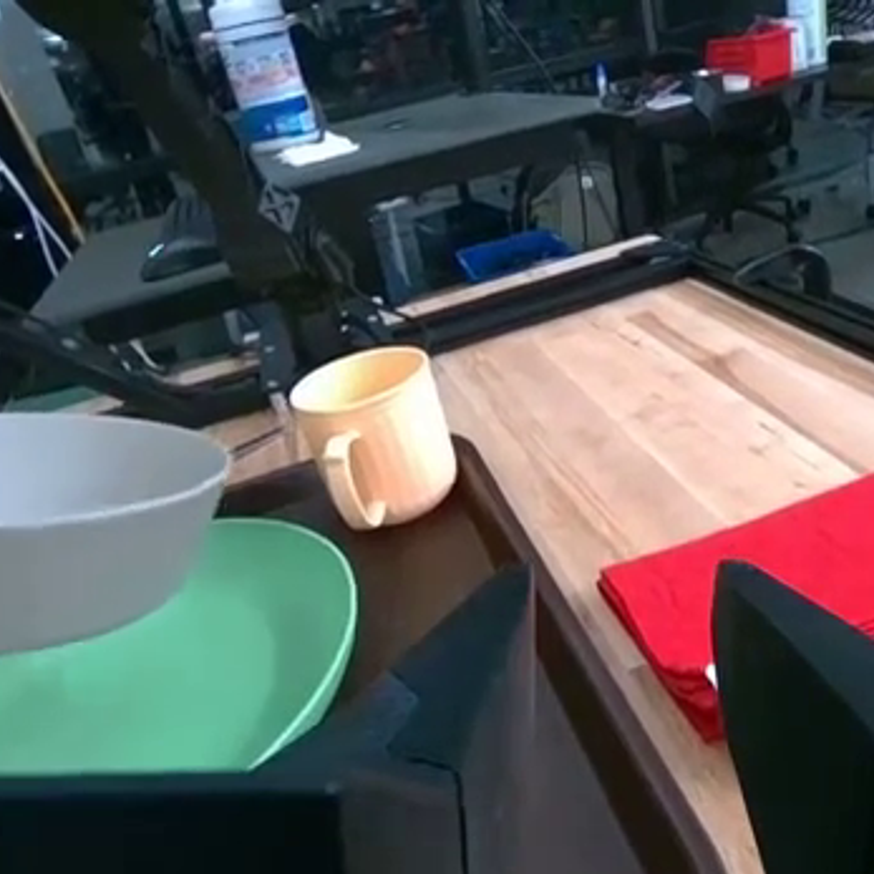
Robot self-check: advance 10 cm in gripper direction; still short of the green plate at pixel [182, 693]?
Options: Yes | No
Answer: Yes
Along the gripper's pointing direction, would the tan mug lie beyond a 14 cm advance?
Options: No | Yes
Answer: Yes
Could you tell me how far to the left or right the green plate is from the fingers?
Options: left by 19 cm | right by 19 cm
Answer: left by 19 cm
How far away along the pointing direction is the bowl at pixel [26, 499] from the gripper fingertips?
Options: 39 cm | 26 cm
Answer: 26 cm
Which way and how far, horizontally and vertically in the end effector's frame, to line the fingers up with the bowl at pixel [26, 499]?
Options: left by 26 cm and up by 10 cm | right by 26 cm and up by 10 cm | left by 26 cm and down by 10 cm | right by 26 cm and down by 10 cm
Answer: left by 26 cm and down by 10 cm
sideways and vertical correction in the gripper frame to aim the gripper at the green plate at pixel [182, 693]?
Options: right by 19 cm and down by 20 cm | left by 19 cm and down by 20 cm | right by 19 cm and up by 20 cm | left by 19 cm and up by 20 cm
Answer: left by 19 cm and down by 20 cm
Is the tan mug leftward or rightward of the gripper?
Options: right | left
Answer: left
